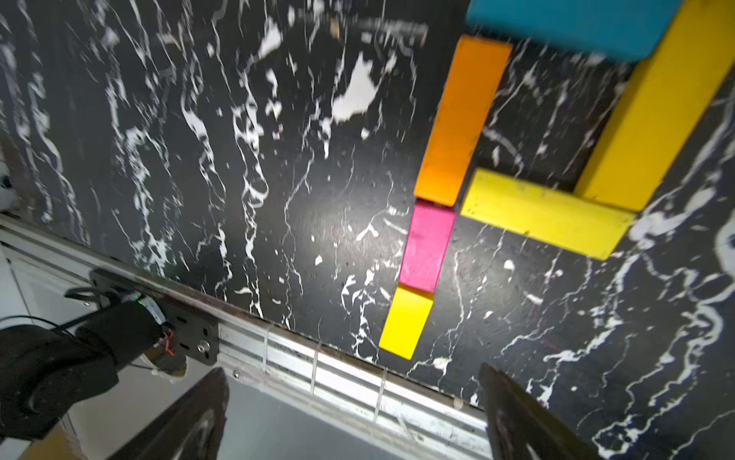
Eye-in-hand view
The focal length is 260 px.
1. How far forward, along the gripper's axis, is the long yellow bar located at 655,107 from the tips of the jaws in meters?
The long yellow bar located at 655,107: 0.081m.
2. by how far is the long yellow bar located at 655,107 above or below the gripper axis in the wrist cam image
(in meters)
I'd say 0.083m up.
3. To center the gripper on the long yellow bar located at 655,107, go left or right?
Right, judging by the image.
